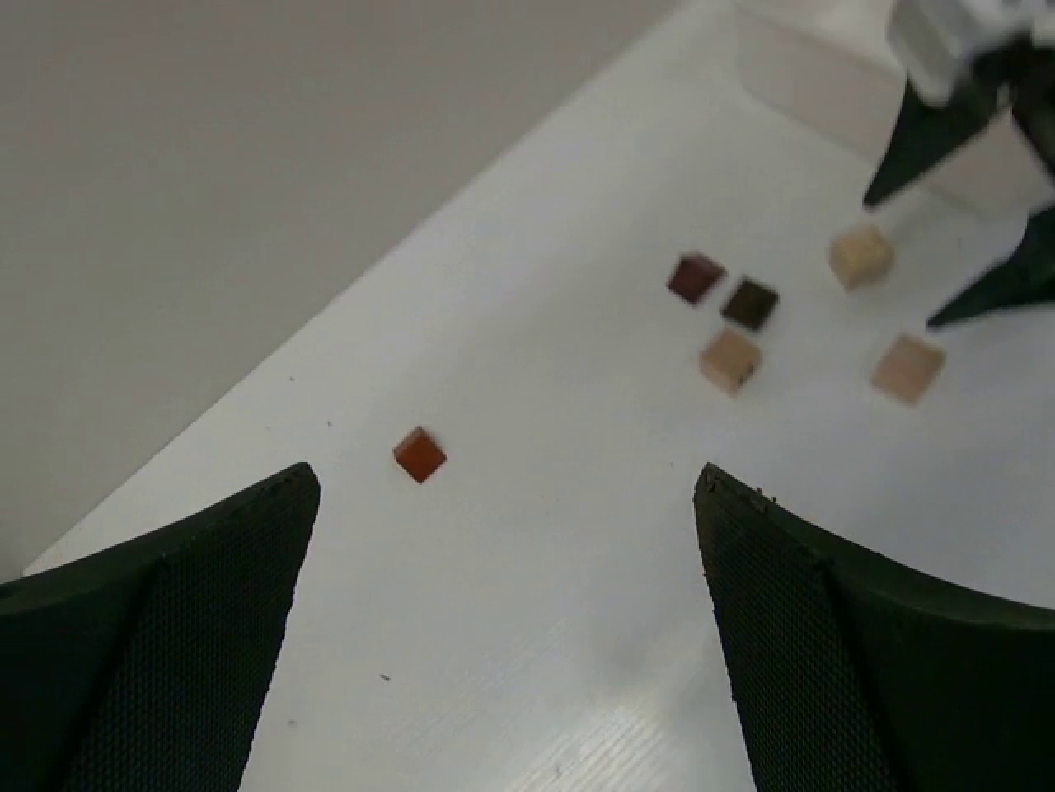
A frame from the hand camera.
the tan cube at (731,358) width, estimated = 3.4 centimeters
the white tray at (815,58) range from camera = 48.5 centimeters
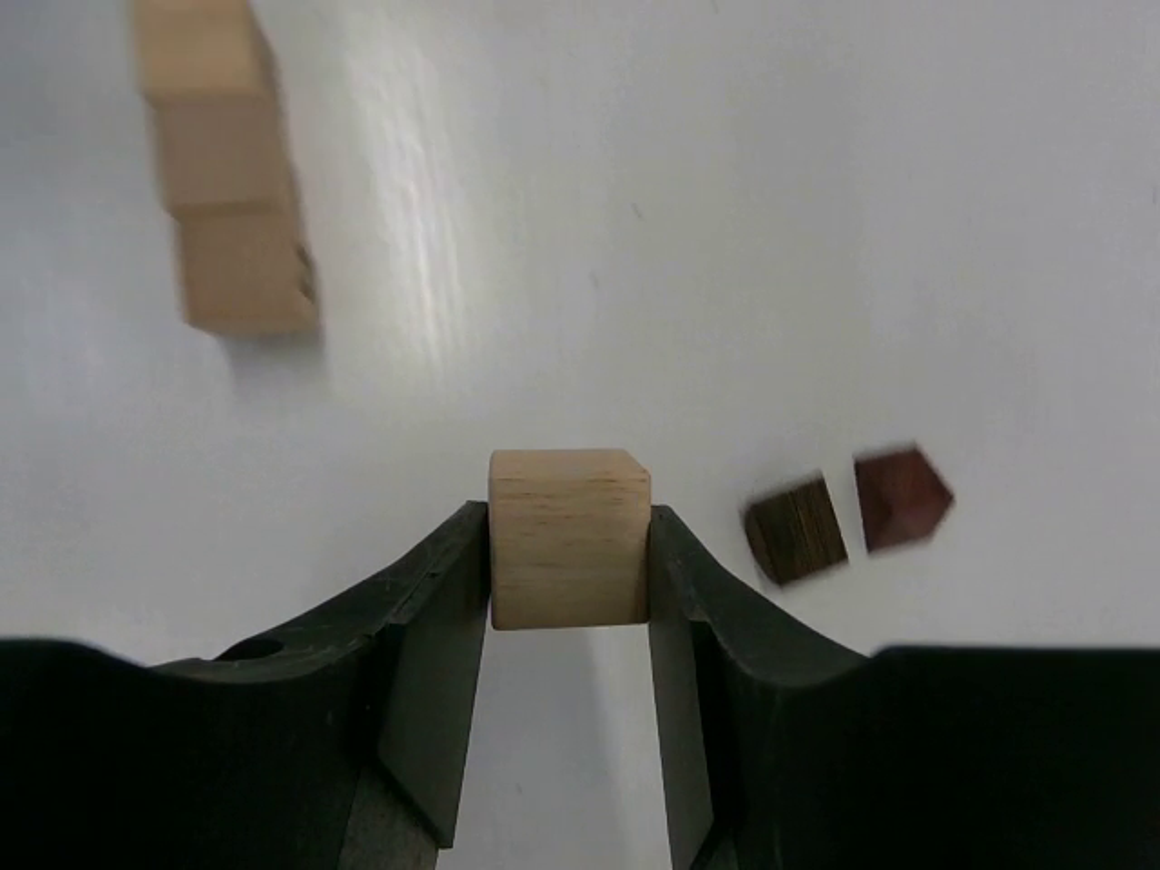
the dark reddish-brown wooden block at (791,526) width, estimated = 3.2 centimeters
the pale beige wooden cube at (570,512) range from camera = 12.7 centimeters
